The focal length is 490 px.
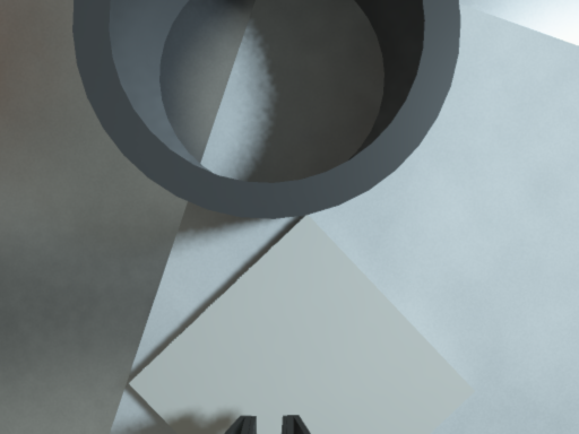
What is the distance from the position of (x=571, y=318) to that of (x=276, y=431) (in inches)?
4.24

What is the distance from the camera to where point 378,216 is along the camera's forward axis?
168 millimetres

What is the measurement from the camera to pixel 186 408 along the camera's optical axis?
0.535ft

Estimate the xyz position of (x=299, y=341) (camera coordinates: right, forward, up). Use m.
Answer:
(0.003, 0.163, -0.041)

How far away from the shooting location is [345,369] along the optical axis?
0.536 ft

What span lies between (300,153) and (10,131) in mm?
98

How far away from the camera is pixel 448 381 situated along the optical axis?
164 millimetres

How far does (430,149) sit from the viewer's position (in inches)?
6.61

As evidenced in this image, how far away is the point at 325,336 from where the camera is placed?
0.535 feet

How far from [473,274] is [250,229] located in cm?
7.8

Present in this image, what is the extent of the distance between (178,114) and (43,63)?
0.158ft

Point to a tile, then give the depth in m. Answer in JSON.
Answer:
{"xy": [302, 353], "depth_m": 0.163}

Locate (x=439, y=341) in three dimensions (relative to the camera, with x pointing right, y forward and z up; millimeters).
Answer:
(51, 169, -43)

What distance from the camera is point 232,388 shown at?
0.535 ft

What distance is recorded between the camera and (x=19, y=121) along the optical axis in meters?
0.166
